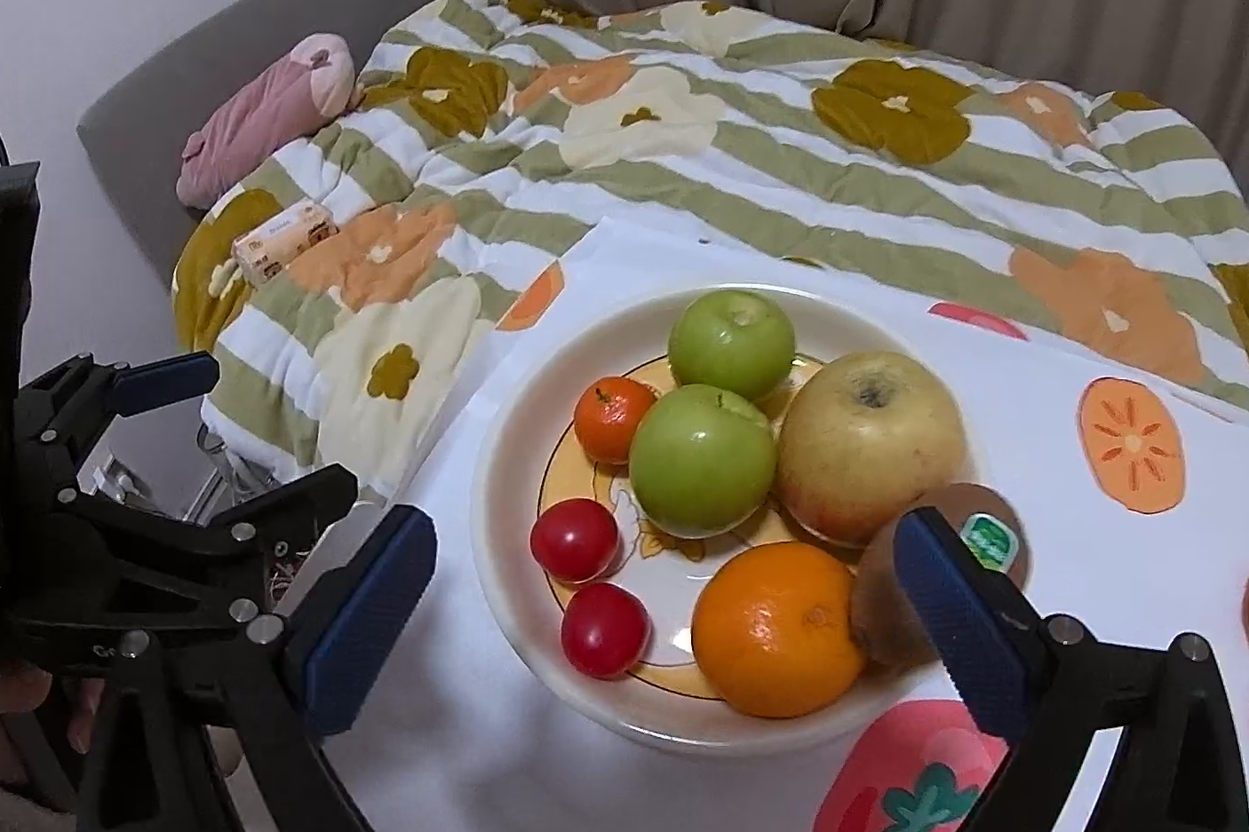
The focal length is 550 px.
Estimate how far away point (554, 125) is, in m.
0.809
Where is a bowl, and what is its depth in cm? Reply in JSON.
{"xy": [532, 464], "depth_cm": 22.3}
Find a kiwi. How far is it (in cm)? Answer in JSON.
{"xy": [887, 629], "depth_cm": 12.6}
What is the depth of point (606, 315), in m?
0.247
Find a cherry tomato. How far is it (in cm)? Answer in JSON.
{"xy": [606, 625], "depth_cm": 16.2}
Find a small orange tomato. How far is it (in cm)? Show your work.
Location: (611, 408)
Endpoints: (590, 457), (628, 378)
Span in pixels = sqrt((628 - 590)^2 + (457 - 378)^2) = 88 px
True span ≈ 3.6 cm
Depth = focal length * true span / span in pixels = 550 * 3.6 / 88 = 22.5 cm
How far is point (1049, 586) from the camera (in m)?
0.172
